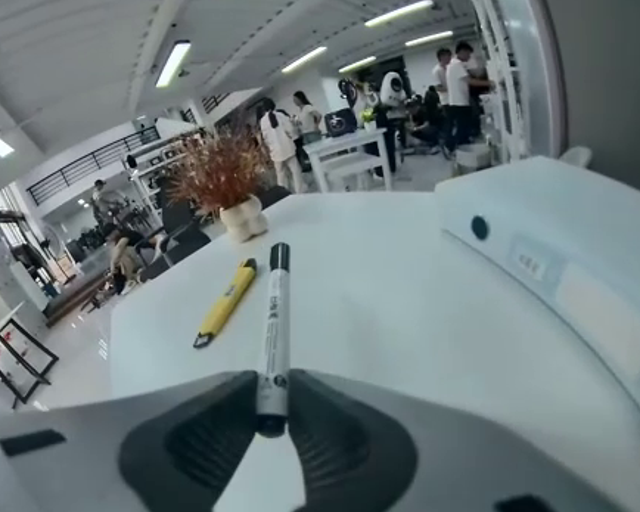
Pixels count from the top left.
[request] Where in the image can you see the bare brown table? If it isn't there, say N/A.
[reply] N/A
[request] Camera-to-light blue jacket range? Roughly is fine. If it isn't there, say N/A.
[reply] N/A
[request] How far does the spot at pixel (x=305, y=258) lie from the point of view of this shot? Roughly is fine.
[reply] roughly 35 cm
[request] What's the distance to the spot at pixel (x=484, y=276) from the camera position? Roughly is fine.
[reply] roughly 22 cm
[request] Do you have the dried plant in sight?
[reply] yes
